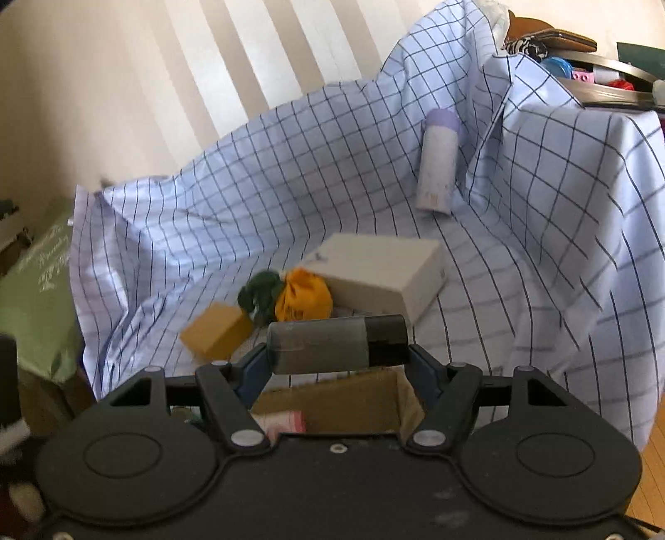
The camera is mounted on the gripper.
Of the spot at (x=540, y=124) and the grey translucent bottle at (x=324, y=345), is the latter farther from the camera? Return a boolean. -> false
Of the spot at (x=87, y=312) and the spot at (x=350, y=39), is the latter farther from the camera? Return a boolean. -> true
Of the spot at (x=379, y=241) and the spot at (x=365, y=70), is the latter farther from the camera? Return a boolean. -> true
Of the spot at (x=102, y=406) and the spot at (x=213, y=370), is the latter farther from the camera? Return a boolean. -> true
